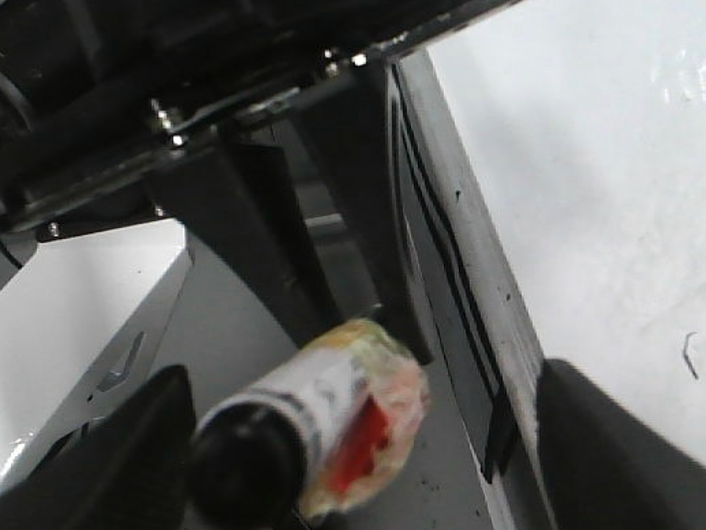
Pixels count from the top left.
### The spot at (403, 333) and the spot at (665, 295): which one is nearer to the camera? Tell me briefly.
The spot at (403, 333) is nearer.

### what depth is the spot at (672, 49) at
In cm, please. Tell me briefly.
25.6 cm.

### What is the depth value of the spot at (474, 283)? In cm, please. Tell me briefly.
30.3 cm.

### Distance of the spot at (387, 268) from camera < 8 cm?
No.

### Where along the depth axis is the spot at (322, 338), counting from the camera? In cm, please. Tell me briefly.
I'd estimate 14.7 cm.

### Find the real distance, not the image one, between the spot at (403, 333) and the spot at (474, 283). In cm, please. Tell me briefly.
It comes to 13.7 cm.

